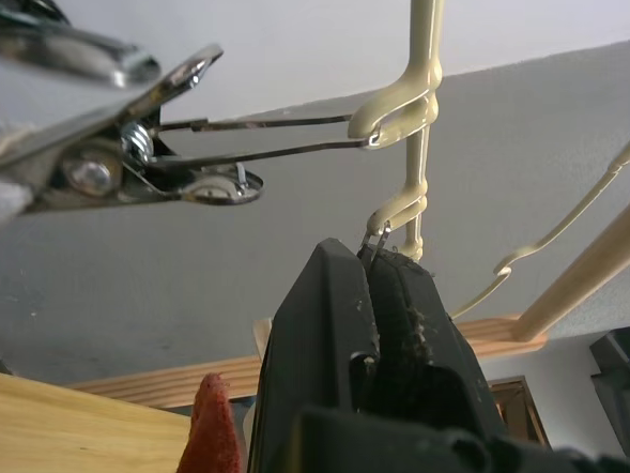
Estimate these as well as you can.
what depth is point (x=331, y=298) at
Tell me briefly.
Answer: Close to 6.9 cm.
i need the depth for point (x=415, y=23)
Answer in a sentence.
Answer: It's about 7.9 cm away.
How far away does point (x=329, y=460) sit from the point where this was shot? Tell me briefly.
Answer: 4.6 cm.
What's the length of the vector from point (x=339, y=314) to point (x=331, y=298)? Tell me briefly.
Answer: approx 0.4 cm
For the log: distance between point (x=420, y=365) and point (x=429, y=381)? Answer in a sentence.
Answer: It's about 0.3 cm.
